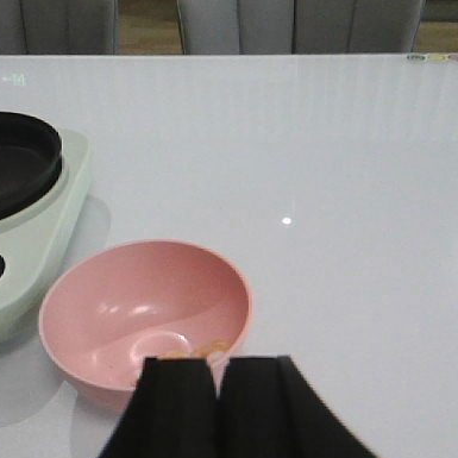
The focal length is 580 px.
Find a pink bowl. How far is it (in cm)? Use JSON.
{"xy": [140, 299], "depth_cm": 42.0}
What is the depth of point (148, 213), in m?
0.55
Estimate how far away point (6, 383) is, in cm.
40.0
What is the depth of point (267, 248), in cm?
50.5
